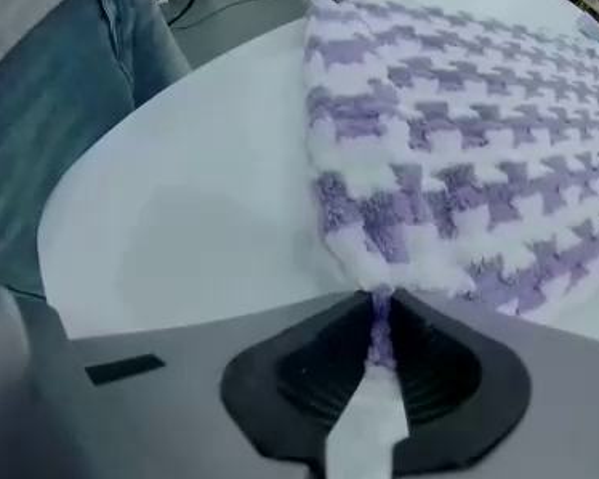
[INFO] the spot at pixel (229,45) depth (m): 1.587
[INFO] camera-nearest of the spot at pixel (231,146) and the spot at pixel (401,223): spot at pixel (401,223)
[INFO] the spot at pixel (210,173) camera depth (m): 0.158
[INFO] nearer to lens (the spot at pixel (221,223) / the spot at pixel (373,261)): spot at pixel (373,261)
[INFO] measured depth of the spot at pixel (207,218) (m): 0.152
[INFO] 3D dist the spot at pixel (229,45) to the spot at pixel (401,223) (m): 2.176
